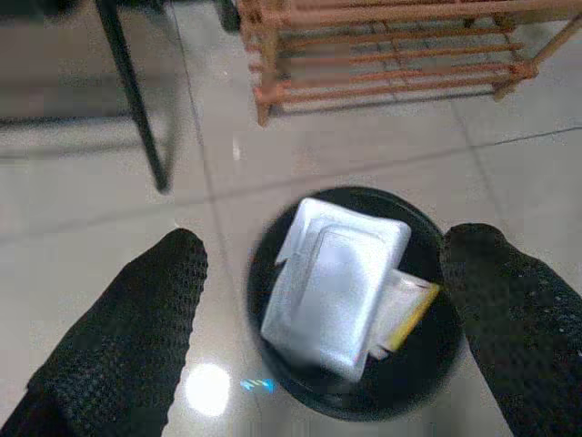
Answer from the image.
Question: If you stretched a string from point x=456, y=281 straight to point x=492, y=57, how long would it be? Roughly is fine.
Answer: ~37 inches.

Question: In the actual world, point x=564, y=100 is how far from point x=128, y=189? Roughly is fine.
Answer: ~38 inches.

Question: Which is farther out, point x=135, y=220 or point x=426, y=238?
Answer: Point x=135, y=220.

Question: Find the distance between point x=492, y=57 and the camera. Roughly is fine.
Answer: ~33 inches.

Question: Depth reading at point x=456, y=281? Roughly is fine.
Answer: ~4 inches.

